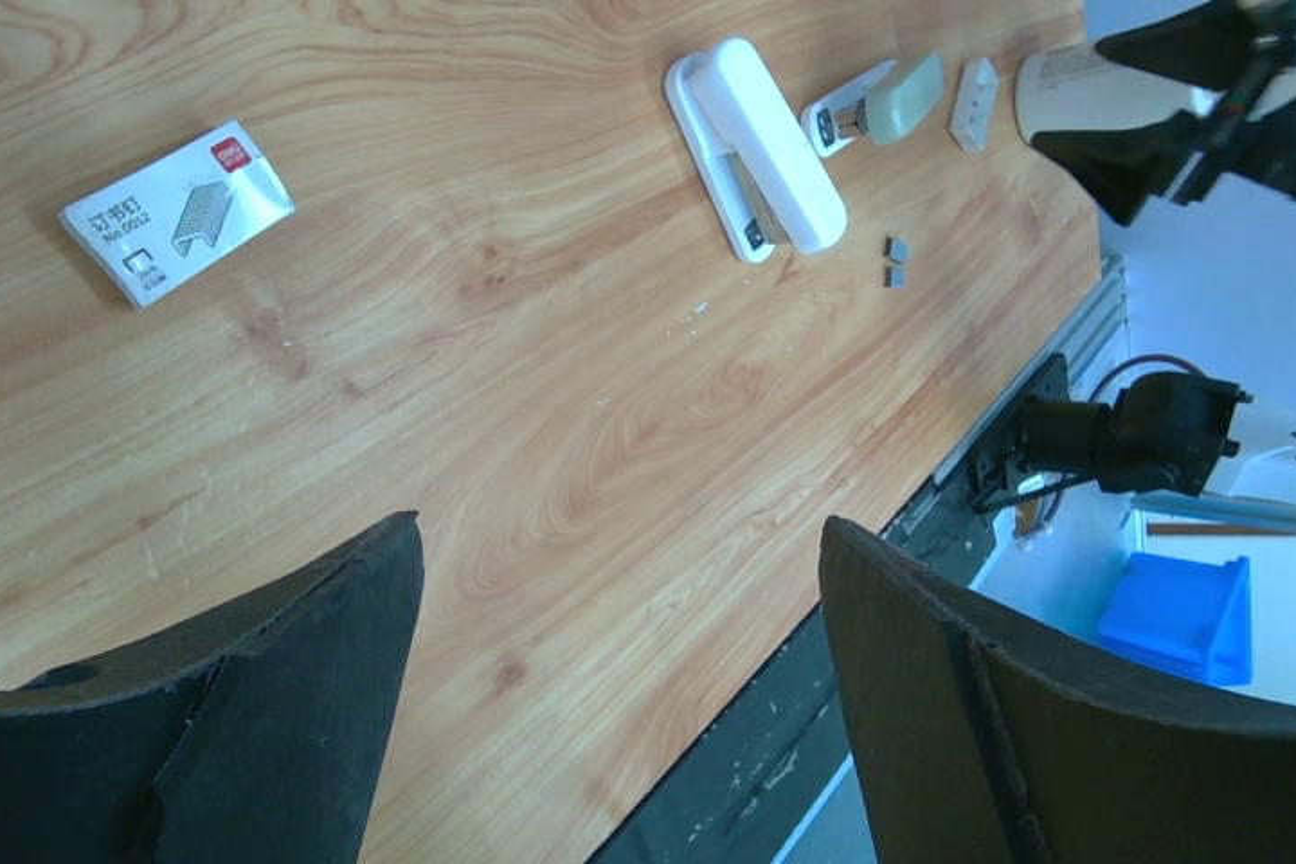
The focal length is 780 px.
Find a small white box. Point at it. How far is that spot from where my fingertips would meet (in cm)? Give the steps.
Where the fingertips would meet: pixel (618, 530), depth: about 14.9 cm
Small white box: pixel (164, 224), depth: about 21.6 cm
Forward = object depth - fingertip depth = 21.6 - 14.9 = 6.7 cm
Right of the fingertips: about -12.8 cm
Down from the fingertips: about -7.8 cm
Total distance = sqrt(forward^2 + right^2 + down^2) = sqrt(6.7^2 + (-12.8)^2 + (-7.8)^2) = 16.4 cm
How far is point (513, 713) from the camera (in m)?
0.34
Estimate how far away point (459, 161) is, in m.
0.29
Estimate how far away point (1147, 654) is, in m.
0.84
